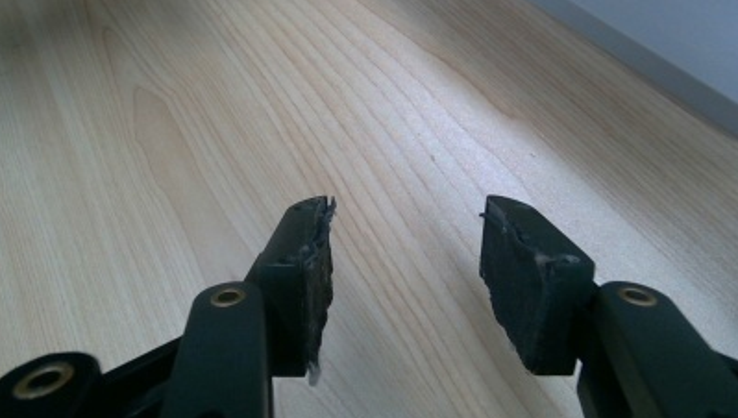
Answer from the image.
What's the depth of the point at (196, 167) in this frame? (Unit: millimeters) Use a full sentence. Relative to the camera, the point at (196, 167) sits at a depth of 191 millimeters.
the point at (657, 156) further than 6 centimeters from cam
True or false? true
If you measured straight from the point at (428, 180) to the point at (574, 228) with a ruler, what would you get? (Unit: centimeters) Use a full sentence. The distance of the point at (428, 180) from the point at (574, 228) is about 5.4 centimeters.
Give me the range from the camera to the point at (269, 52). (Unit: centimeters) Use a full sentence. Along the camera's viewing axis, the point at (269, 52) is 19.9 centimeters out.
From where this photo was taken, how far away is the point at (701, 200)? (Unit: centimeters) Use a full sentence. The distance from the camera to the point at (701, 200) is 12.8 centimeters.
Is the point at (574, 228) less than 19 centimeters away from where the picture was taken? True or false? true
